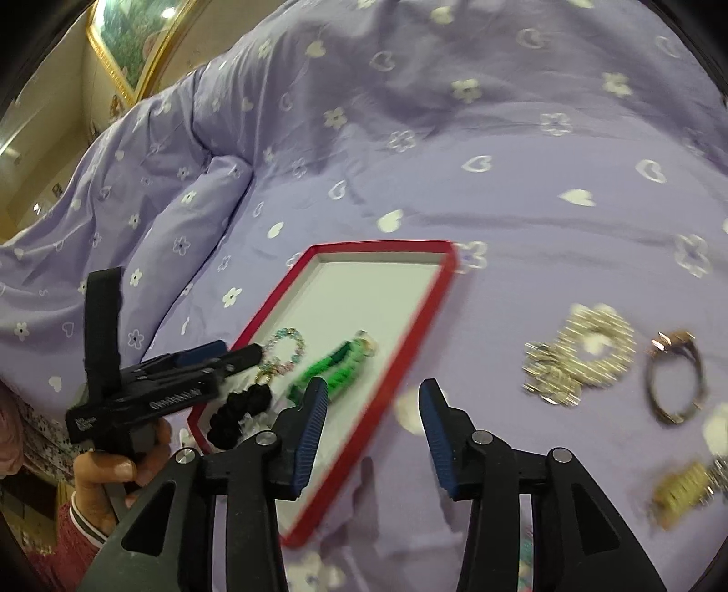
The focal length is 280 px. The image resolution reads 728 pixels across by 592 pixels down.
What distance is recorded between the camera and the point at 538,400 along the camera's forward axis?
15.3 cm

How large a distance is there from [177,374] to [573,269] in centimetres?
31.3

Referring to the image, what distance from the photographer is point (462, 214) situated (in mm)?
294

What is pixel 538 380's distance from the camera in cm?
15.9

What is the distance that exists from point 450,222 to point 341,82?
1.100 feet

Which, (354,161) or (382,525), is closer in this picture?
(382,525)

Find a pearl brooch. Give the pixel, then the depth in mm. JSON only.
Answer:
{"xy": [583, 360], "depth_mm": 147}

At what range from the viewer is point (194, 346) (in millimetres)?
410

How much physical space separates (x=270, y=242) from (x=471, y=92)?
0.425 m

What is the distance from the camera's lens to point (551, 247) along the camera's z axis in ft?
0.692

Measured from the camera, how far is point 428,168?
35.6cm

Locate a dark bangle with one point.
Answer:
(678, 378)

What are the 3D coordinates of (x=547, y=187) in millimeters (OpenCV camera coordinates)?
(195, -138, 241)

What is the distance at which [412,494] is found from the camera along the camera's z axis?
0.149 m

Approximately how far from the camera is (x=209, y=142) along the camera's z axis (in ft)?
2.077

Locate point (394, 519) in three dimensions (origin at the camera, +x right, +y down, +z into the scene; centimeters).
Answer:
(1.6, 13.0, 14.1)

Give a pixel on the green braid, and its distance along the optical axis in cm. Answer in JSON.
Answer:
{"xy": [337, 367], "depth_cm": 23.5}

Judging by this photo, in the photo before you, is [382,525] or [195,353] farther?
[195,353]

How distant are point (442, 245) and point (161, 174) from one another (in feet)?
2.907

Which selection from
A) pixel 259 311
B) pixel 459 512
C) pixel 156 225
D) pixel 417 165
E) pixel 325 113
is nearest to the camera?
pixel 459 512
